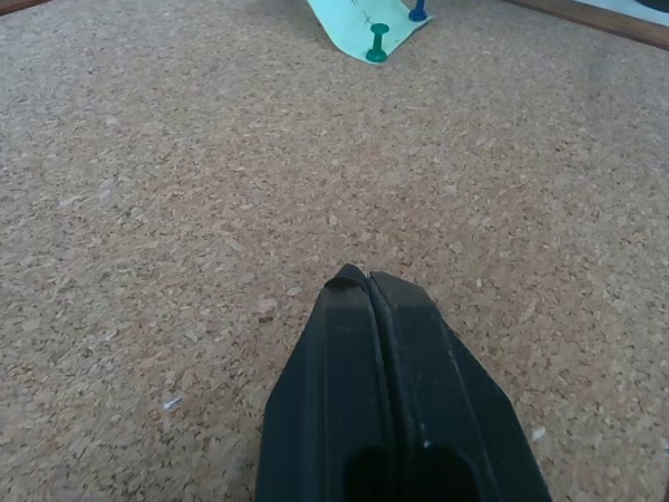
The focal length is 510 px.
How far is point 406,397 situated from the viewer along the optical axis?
0.213ft

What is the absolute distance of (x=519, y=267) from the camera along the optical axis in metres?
0.121

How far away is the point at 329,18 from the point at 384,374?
162 mm

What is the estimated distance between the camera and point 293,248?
0.397 feet

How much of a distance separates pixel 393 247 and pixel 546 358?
41 mm

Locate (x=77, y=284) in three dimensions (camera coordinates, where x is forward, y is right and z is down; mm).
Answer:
(110, -56, 7)

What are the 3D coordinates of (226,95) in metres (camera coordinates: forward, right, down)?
(0.165, -0.035, -0.051)

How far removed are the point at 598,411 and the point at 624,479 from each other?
0.012m

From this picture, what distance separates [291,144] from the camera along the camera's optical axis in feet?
0.487

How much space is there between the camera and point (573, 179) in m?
0.145

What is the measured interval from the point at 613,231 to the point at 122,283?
0.395 feet

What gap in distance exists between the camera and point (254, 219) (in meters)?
0.127

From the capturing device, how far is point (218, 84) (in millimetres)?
169

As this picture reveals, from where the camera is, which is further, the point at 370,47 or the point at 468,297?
the point at 370,47

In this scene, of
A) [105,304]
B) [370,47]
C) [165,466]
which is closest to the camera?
[165,466]

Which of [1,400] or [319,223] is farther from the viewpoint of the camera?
[319,223]

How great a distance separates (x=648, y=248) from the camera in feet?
0.419
